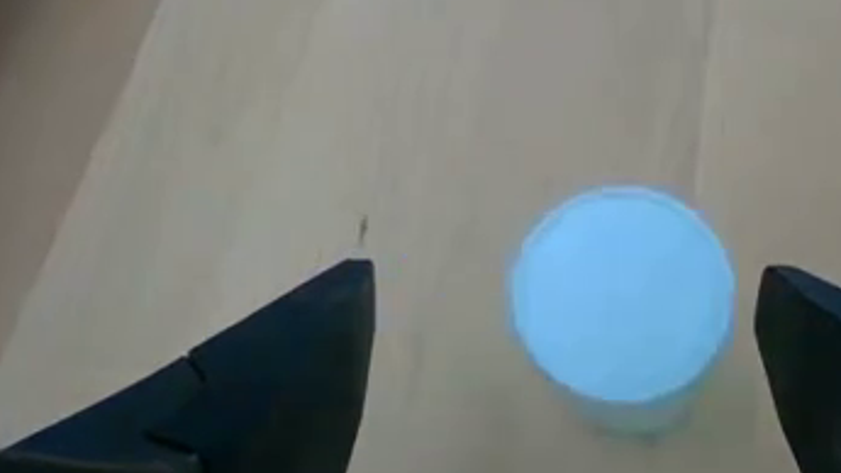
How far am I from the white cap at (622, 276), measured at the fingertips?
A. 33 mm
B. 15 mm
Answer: B
